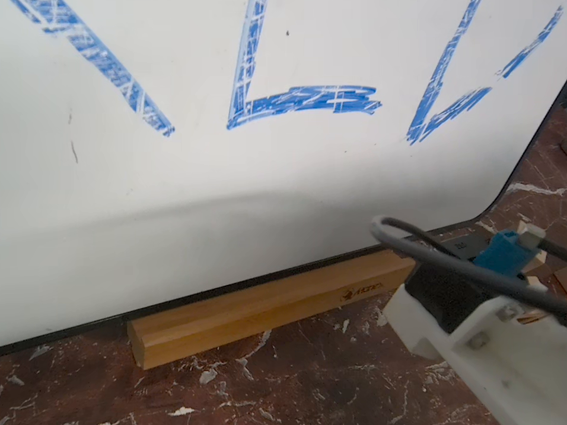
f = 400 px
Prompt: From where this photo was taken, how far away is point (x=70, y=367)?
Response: 20.9 centimeters

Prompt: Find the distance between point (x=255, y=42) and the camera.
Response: 16.6 centimeters

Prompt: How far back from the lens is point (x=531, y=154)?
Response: 57.9 centimeters

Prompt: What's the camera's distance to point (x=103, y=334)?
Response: 22.8 centimeters

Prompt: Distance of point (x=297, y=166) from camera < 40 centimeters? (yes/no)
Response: Yes

